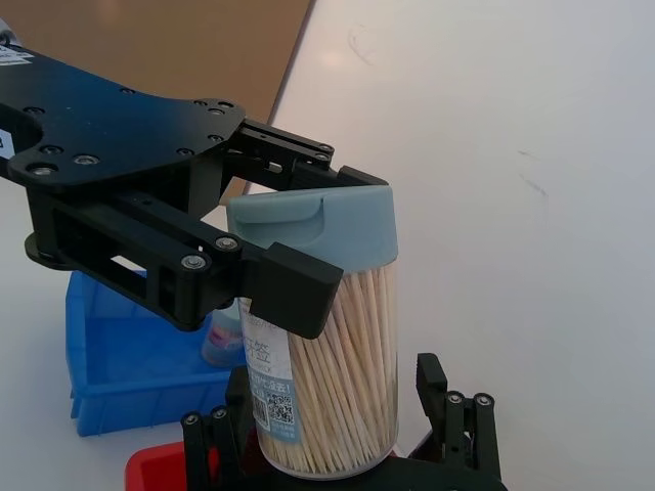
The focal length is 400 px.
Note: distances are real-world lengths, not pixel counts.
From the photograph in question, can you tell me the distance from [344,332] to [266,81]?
778mm

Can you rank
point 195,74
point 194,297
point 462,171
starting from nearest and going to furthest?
1. point 194,297
2. point 462,171
3. point 195,74

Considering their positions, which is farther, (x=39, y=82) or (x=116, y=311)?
(x=116, y=311)

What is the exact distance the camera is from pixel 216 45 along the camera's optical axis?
0.710 m

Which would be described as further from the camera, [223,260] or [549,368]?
[549,368]

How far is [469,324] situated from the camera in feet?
1.468

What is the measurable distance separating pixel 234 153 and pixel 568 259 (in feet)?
1.101

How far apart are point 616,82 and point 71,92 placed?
1.351 ft

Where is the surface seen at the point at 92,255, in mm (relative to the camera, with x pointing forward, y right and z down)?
(114, -67, 3)

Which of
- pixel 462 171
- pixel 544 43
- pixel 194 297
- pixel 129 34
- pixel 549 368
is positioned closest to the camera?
pixel 194 297

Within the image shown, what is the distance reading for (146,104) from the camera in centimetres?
14.8

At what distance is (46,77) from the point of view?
0.144 metres

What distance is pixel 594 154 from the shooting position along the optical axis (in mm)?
359

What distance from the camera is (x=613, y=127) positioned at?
0.348 metres

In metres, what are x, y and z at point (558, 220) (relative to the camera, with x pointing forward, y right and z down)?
(0.379, 0.221, -0.024)

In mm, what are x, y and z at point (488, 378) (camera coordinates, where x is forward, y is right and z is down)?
(423, 172, 141)

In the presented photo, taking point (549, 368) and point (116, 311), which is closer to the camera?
point (549, 368)

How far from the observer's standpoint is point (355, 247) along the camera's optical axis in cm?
11.3

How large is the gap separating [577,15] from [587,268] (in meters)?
0.240

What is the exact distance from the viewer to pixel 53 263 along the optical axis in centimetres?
11.5

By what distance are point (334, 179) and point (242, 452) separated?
0.094 meters

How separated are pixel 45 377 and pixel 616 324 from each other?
1.738 ft

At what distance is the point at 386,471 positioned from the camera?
0.333ft
